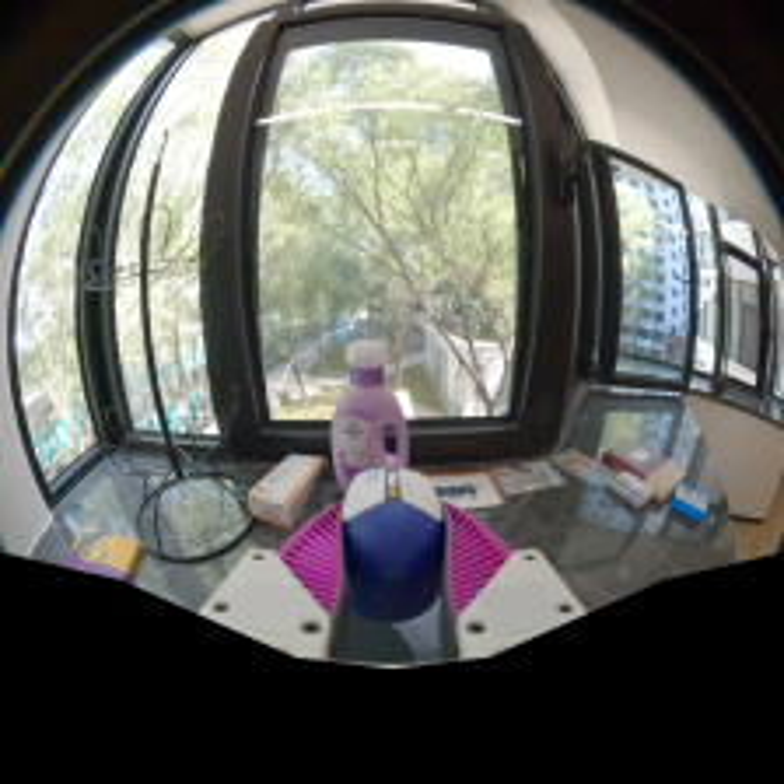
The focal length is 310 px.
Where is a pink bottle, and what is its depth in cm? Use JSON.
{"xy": [369, 407], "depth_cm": 46.2}
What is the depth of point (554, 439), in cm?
63.5
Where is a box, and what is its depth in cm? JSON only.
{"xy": [288, 488], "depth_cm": 46.4}
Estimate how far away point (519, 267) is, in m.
0.554
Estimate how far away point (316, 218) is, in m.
0.515
